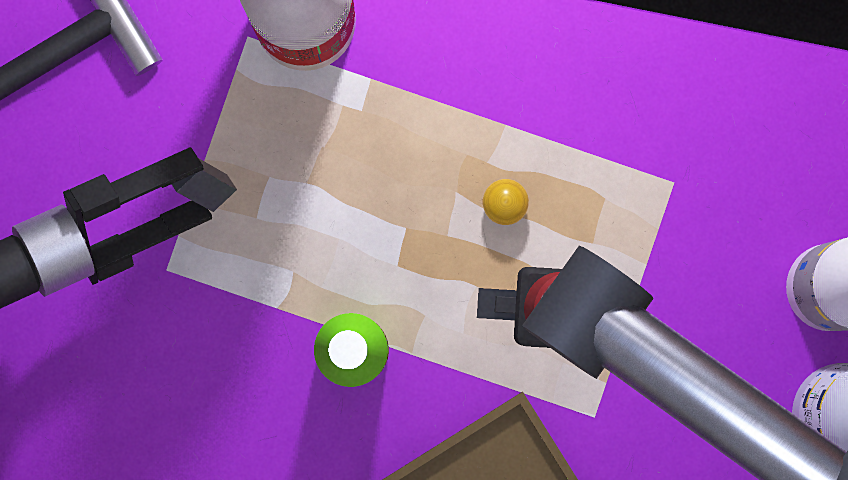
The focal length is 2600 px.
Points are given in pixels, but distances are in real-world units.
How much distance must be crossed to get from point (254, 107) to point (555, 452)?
396 millimetres

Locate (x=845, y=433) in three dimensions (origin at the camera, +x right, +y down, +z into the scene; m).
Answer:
(0.326, 0.150, 2.011)

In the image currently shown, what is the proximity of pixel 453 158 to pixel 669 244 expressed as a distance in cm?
20.2

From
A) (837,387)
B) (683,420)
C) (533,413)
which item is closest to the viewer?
(683,420)

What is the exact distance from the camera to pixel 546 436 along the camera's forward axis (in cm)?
223.6

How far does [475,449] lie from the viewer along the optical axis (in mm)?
2246

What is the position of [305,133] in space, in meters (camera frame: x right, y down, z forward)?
(-0.103, -0.093, 2.261)

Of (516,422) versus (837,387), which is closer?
(837,387)

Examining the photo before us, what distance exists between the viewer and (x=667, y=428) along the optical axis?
2.251 metres

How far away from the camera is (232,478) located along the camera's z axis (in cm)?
224.8

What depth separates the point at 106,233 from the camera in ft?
7.402

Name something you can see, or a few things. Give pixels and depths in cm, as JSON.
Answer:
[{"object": "bottle", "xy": [351, 350], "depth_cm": 202.2}]

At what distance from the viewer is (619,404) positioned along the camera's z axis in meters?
2.252

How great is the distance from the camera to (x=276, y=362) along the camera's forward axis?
225.2 cm

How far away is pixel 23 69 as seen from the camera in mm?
2237

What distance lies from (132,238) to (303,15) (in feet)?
0.943

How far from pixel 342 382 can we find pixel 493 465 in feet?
0.672
